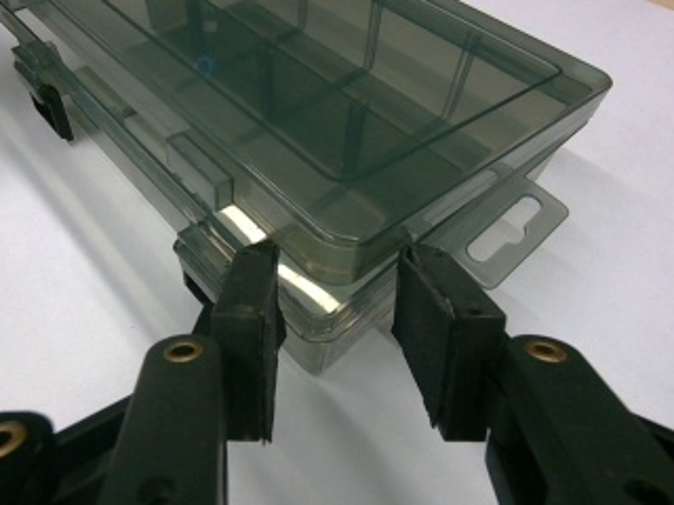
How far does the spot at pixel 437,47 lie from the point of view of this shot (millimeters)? Around 192 millimeters
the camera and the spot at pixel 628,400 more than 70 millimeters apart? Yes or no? Yes
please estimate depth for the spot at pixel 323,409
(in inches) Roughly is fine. Around 5 inches
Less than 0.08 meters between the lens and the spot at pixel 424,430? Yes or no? No
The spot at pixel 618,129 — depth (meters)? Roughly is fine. Around 0.22 meters
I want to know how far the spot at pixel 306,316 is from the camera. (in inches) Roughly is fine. Around 4 inches
